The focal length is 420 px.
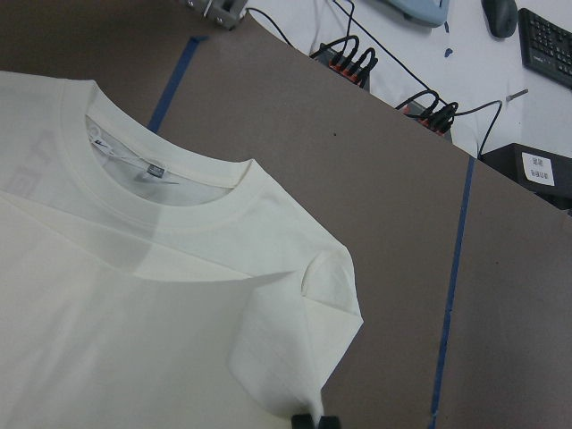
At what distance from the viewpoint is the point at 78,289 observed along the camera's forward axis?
33.6cm

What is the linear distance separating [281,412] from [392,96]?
0.60 m

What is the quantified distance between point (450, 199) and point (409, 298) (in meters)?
0.15

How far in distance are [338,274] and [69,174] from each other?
10.91 inches

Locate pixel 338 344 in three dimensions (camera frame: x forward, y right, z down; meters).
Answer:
(0.431, 0.054, 0.132)

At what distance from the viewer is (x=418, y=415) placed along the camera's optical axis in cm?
46.2

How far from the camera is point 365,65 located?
64.1 cm

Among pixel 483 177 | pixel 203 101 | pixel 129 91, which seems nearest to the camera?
pixel 129 91

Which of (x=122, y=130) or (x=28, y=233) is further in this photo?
(x=122, y=130)

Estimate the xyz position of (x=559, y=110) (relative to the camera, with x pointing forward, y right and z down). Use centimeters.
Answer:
(90.5, 59.8, -23.3)

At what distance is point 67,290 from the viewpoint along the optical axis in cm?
33.2

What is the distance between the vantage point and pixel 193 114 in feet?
1.35

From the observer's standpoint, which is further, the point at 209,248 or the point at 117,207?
the point at 209,248

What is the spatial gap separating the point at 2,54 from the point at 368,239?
1.294ft

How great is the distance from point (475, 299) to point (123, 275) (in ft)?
1.41

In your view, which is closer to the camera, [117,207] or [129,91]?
[117,207]

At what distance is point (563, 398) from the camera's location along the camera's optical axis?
1.891 feet

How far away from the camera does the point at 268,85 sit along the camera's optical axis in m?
0.46

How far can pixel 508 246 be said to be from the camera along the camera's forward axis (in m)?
0.59

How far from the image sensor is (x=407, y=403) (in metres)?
0.46

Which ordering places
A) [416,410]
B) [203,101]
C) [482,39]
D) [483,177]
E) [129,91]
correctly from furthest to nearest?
[482,39] → [483,177] → [416,410] → [203,101] → [129,91]

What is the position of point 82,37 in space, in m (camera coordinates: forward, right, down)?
(0.379, -0.186, -0.164)

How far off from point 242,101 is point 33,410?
0.33 meters
